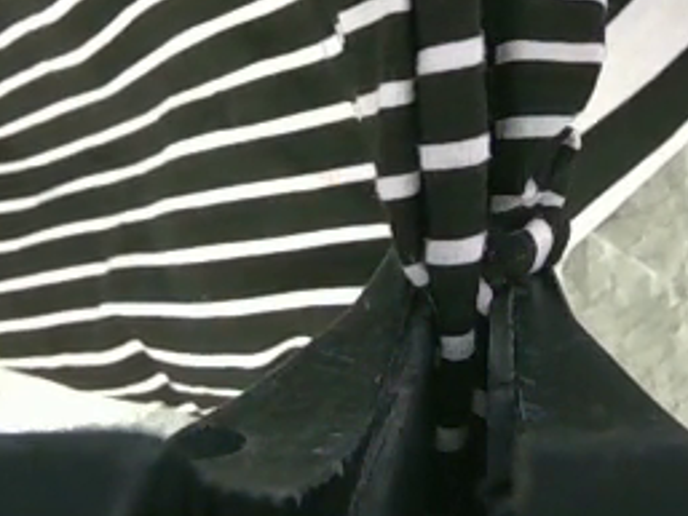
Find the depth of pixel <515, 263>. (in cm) 12.1
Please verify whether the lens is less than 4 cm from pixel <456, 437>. No
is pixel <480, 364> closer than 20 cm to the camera Yes
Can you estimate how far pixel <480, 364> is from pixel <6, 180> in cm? 20.2
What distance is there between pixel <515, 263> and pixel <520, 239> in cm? 0.5
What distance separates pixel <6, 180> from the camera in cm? 28.0
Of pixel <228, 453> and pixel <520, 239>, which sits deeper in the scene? pixel <520, 239>
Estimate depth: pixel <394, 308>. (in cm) 11.0
